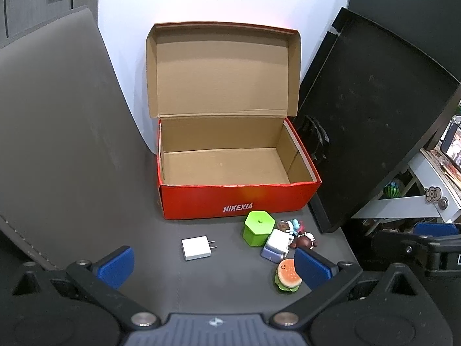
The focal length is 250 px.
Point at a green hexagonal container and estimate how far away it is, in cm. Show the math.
Pixel: (258, 228)
Edge pixels: (249, 244), (265, 211)
Size in pixels = √((265 − 249)² + (244 − 211)²) = 37 px
Real size ≈ 6.9 cm
Distance = focal length × real size ÷ size in pixels = 250 × 6.9 ÷ 37 = 46.6 cm
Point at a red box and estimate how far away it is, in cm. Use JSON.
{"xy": [224, 83], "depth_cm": 49.6}
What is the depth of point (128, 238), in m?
0.33
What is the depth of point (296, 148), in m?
0.53
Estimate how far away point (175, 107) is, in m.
0.50
